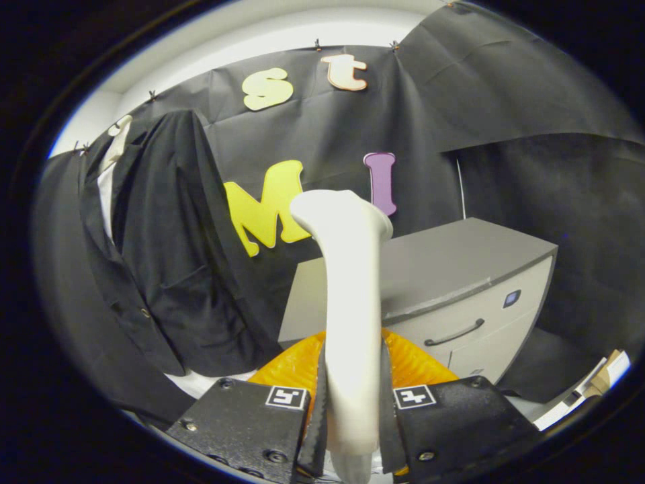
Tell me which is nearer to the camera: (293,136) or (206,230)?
(206,230)

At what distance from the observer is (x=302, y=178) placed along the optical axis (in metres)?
0.726

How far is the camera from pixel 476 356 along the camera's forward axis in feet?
1.023

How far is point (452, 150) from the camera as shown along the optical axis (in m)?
0.673

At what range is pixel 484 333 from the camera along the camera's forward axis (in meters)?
0.286

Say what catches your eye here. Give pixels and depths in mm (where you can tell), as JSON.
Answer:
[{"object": "white garment steamer", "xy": [350, 289], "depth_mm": 127}, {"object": "dark jacket", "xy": [168, 255]}, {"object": "grey drawer cabinet", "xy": [457, 282], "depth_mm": 274}]

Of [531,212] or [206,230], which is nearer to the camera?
[206,230]

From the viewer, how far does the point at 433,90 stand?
0.524 meters

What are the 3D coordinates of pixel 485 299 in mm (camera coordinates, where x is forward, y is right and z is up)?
(258, 252, -105)

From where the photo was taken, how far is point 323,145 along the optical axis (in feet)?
2.298

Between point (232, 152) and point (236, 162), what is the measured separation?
0.051 metres

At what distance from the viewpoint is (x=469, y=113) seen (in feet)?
1.443

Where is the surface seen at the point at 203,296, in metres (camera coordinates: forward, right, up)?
(0.305, -0.200, -0.099)

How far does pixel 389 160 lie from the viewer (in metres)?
0.742

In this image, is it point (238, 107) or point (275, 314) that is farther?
point (238, 107)

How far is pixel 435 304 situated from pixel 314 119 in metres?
0.762

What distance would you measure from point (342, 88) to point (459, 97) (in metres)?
0.438

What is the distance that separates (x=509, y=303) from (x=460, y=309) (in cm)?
13.1
